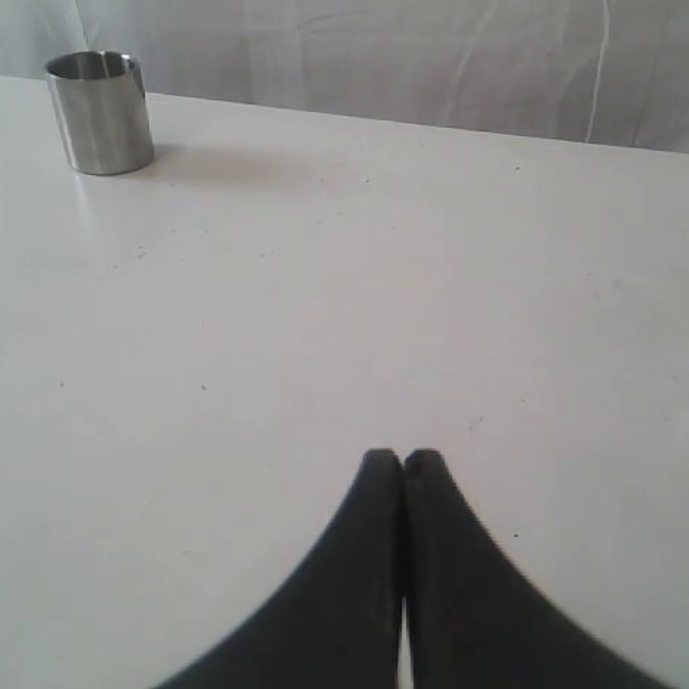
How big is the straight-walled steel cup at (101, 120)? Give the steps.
Real size: about 10.8 cm
Opposite edges: (89, 53), (112, 174)
Size in the image = sqrt((112 - 89)^2 + (174 - 53)^2) = 123 px
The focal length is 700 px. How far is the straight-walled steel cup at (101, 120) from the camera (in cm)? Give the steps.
Depth = focal length * real size / size in the image = 700 * 10.8 / 123 = 61.5 cm
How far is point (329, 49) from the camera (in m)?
0.79
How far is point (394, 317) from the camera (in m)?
0.46
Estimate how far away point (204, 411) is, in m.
0.37
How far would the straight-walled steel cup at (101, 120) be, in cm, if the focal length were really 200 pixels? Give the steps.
Depth = focal length * real size / size in the image = 200 * 10.8 / 123 = 17.6 cm
